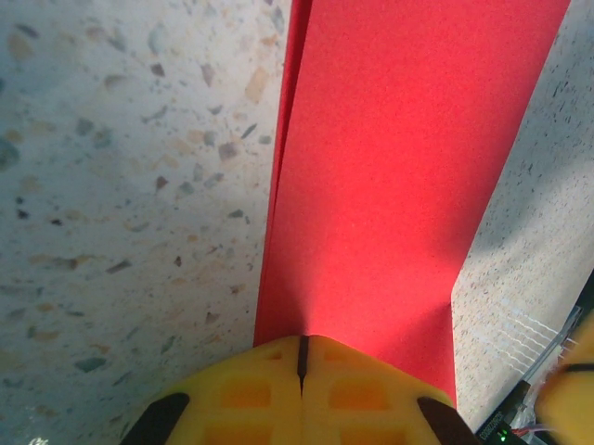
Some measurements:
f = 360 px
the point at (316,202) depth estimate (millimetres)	77
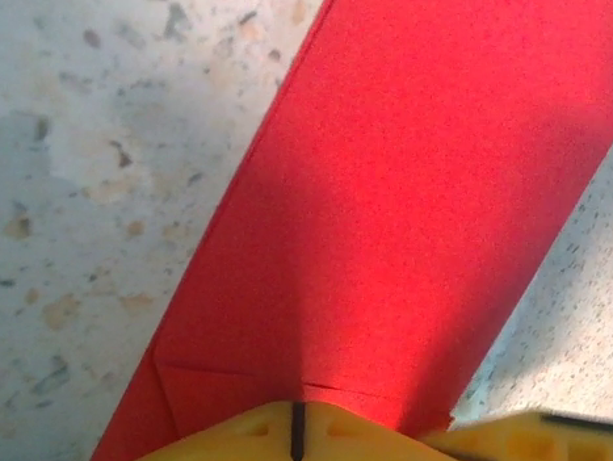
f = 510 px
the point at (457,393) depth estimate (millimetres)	138
